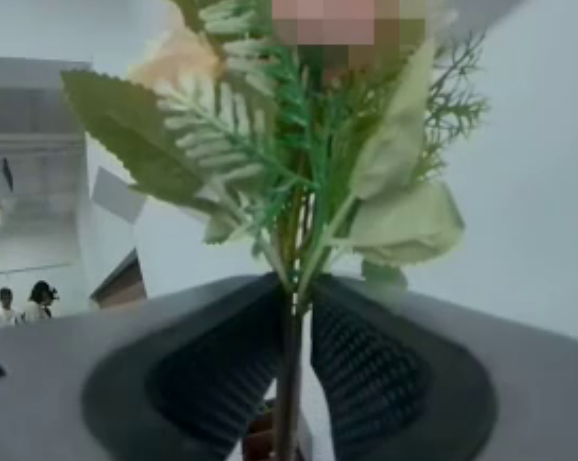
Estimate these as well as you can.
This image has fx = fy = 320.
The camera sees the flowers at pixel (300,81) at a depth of 92 millimetres.
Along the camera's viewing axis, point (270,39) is 87 millimetres out.
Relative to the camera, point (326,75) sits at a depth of 91 millimetres.
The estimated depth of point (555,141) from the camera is 328 millimetres.
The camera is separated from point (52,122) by 2707 millimetres.
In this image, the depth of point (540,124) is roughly 335 millimetres.
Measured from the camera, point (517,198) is 390 millimetres away.
